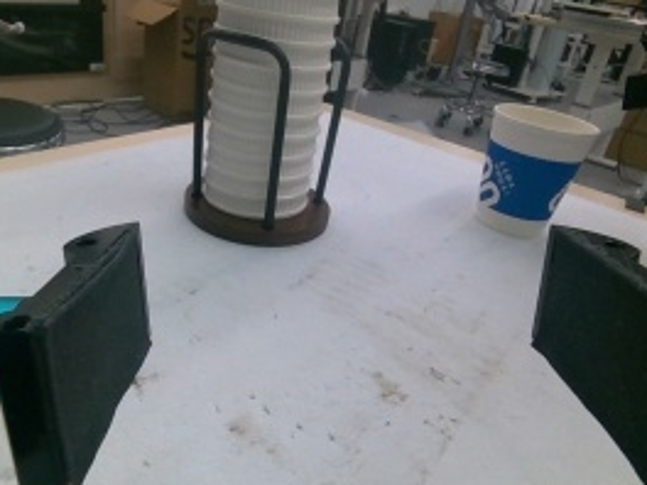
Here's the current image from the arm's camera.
- the cup at pixel (540, 140) est. width: 2.5 inches
- measured depth of the cup at pixel (540, 140): 15.3 inches
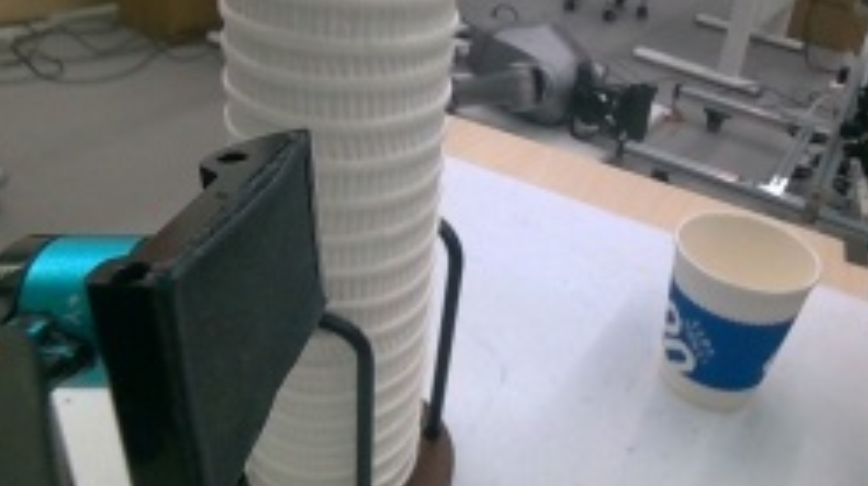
- measured depth of the cup at pixel (747, 267): 16.5 inches
